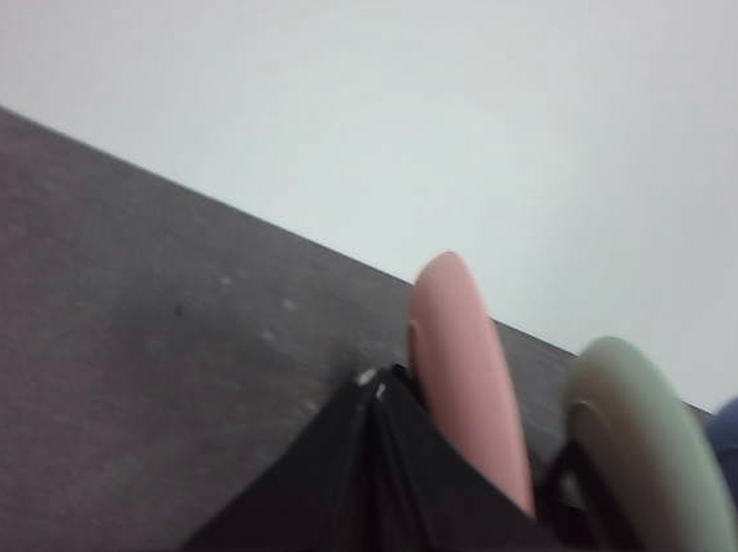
If the camera wanted to lean toward the green plate at column 653, row 456, which way would it lean, left or right?
[A] left
[B] right
Answer: [B] right
If each half of the frame held a separate inventory, which half's inventory, left or right, would be missing the green plate at column 653, row 456?
[A] right
[B] left
Answer: [B] left
